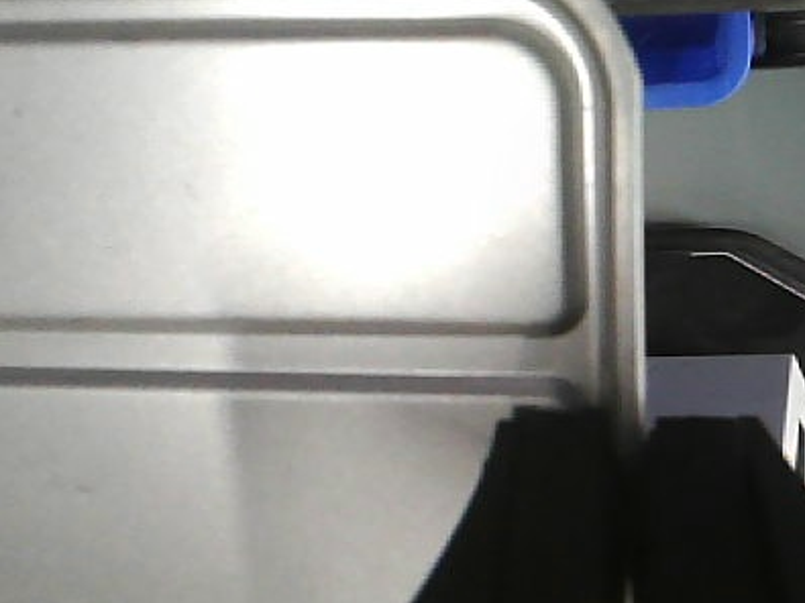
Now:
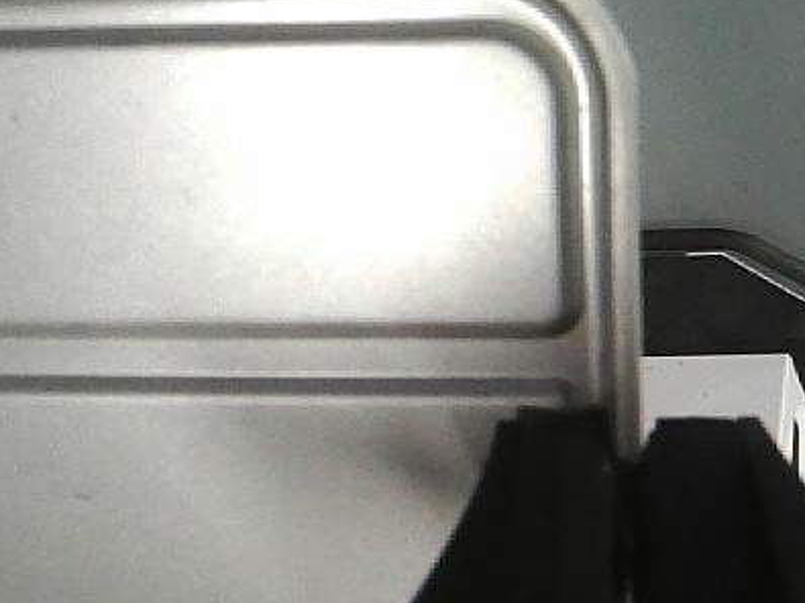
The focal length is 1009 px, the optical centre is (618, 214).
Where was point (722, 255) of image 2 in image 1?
[726, 255]
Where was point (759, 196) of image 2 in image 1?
[763, 194]
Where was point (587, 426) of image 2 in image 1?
on the gripper
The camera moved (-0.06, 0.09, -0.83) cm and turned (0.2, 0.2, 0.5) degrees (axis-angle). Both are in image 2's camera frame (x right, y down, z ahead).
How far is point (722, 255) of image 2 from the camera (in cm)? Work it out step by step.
Match in image 1: (726, 255)
Lens distortion: small
Corrected for the turn = (726, 255) rotated by (-0.2, -0.2, -0.5) degrees = (723, 258)
Shift in y = 258 - 255 = 3 px, too small to triangulate
Estimated depth: about 107.5 cm
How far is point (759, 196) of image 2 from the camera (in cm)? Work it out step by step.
Match in image 1: (763, 194)
Lens distortion: small
Corrected for the turn = (763, 194) rotated by (-0.2, -0.2, -0.5) degrees = (759, 196)
Shift in x = 759 - 759 = 0 px, too small to triangulate
Estimated depth: about 100.5 cm
